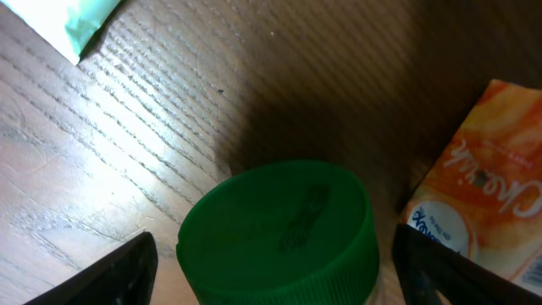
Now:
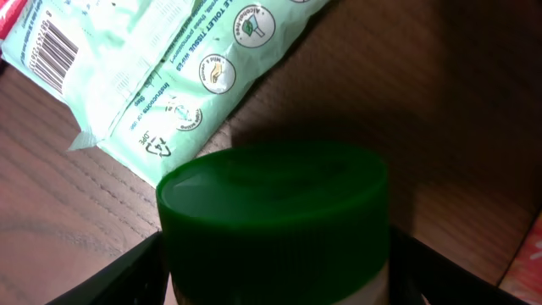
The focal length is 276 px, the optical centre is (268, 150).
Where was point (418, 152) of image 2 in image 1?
[365, 47]
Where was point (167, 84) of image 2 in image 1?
out of view
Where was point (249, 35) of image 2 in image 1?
out of view
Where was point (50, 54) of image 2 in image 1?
out of view
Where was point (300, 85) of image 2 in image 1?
out of view
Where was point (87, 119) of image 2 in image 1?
out of view
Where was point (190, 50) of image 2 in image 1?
out of view
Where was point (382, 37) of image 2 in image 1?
out of view
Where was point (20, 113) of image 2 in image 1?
out of view
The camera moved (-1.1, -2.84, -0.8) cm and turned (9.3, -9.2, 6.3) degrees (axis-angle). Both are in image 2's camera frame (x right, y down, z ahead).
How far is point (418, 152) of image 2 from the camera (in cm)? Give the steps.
Same point in image 1: (365, 47)
Lens distortion: small
Without the rotation = (365, 47) rotated by (-9.3, 9.2, -6.3) degrees = (402, 78)
Shift in y = 78 - 152 = -74 px
Pixels from centre = 78 - 150 = -72 px
Depth = (focal length × move down - pixels from centre × move ahead) / shift = (276 × (-2.84) - (-72) × (-0.8)) / (-74) = (-783.84 - 57.6) / (-74) = -841.44 / (-74) = 11.4 cm
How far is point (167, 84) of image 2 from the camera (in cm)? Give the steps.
Same point in image 1: out of view, so can't triangulate
Depth ≈ 9.3 cm
